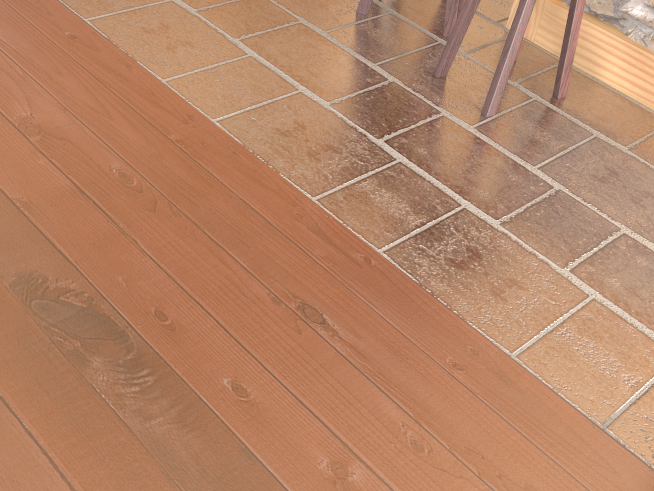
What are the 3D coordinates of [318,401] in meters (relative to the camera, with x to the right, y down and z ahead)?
(-0.02, 0.39, 2.22)

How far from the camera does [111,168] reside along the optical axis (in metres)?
2.80

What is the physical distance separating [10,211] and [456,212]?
1382 mm

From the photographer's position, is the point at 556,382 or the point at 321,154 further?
the point at 321,154

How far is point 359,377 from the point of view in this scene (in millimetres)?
2303

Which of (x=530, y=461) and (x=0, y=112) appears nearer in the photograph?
(x=530, y=461)

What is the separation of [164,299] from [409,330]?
68cm

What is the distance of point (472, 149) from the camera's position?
10.5ft

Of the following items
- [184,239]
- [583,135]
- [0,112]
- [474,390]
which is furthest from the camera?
[583,135]

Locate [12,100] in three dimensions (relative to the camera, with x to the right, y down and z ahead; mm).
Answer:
(-1062, -490, 3001)

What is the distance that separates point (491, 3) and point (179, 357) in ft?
8.83

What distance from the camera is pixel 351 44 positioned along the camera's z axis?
12.1 ft

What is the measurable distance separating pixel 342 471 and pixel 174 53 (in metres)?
1.93

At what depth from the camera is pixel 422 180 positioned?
3.02 metres

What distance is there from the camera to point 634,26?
3.67 metres

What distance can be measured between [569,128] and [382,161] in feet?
2.80

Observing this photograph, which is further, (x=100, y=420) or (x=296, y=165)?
(x=296, y=165)

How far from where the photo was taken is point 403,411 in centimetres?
224

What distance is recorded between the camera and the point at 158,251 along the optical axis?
2547 millimetres

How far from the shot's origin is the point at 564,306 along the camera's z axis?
2.64 meters

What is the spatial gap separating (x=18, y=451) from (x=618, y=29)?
2919mm

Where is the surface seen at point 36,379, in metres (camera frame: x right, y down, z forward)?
(-0.70, 0.32, 2.14)

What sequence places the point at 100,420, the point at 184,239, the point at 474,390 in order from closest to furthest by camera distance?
the point at 100,420
the point at 474,390
the point at 184,239
